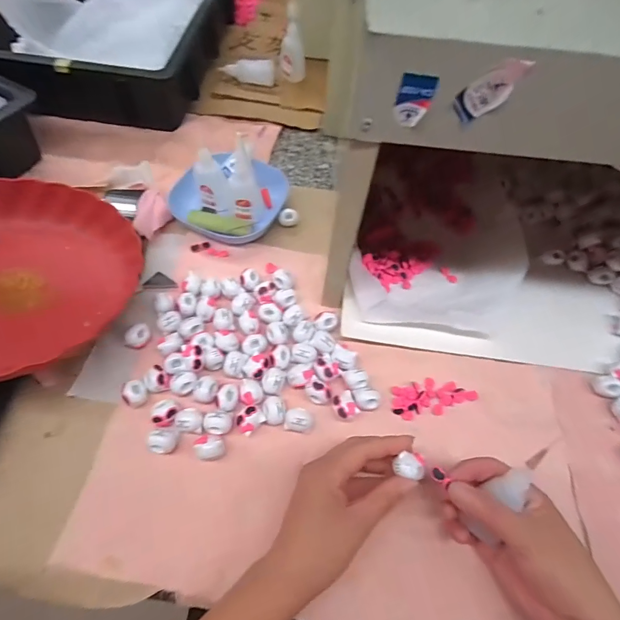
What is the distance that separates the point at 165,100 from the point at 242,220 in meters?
0.233

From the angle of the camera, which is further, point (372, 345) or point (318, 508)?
point (372, 345)

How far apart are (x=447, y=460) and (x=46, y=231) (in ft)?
1.637

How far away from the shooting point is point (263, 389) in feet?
1.172

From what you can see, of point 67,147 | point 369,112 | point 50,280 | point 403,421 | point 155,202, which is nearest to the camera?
point 369,112

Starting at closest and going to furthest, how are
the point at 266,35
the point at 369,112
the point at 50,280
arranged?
the point at 369,112 < the point at 50,280 < the point at 266,35

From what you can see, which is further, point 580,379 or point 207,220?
point 207,220

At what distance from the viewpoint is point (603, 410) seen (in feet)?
1.227

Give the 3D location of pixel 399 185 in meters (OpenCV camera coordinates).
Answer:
(0.124, -0.172, 0.505)

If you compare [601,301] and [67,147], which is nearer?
[601,301]

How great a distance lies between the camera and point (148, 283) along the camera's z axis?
42.1 centimetres

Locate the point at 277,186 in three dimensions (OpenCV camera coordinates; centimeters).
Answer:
(-4.5, -16.9, 50.0)

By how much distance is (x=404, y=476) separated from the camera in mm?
288

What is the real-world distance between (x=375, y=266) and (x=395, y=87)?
0.223 metres

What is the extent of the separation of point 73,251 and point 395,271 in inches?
14.64

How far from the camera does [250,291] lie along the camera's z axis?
0.413 m

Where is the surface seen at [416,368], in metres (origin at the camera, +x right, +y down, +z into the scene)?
(0.113, 0.062, 0.386)

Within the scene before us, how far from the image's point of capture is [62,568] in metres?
0.285

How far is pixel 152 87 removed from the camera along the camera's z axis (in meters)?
0.512

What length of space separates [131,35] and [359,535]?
82.1 cm

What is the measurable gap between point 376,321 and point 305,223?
0.178 metres

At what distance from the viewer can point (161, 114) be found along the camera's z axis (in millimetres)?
540

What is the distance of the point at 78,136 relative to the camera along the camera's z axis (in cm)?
57.0
